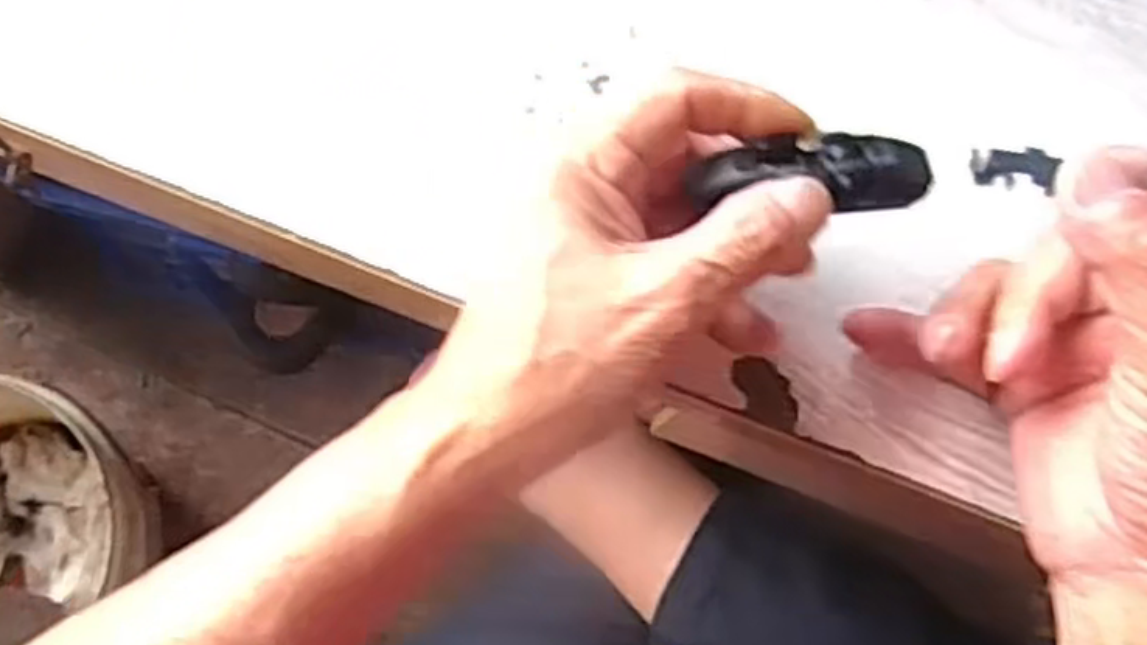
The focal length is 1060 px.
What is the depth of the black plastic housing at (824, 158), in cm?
31.9
